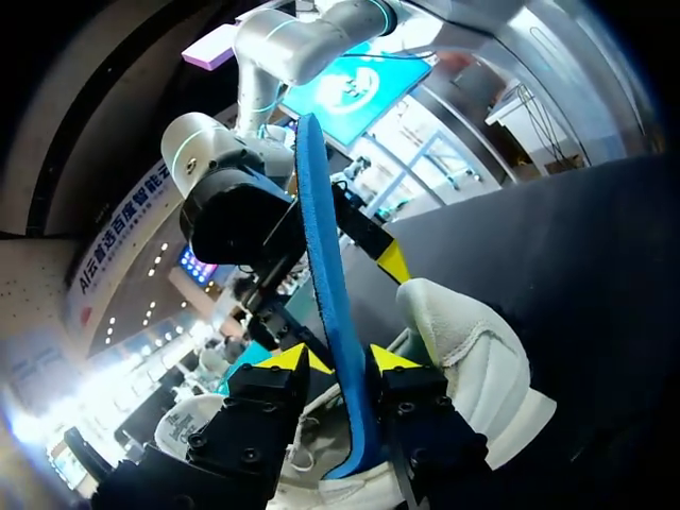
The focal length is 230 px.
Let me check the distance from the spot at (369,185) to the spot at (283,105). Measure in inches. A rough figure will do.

110 inches

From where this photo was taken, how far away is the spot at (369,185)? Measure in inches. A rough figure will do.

154 inches

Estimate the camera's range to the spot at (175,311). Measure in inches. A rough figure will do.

212 inches

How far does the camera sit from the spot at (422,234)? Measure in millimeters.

505 millimeters

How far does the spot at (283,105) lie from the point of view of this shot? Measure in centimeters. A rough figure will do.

130 centimeters

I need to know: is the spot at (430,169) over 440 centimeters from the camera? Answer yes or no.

No

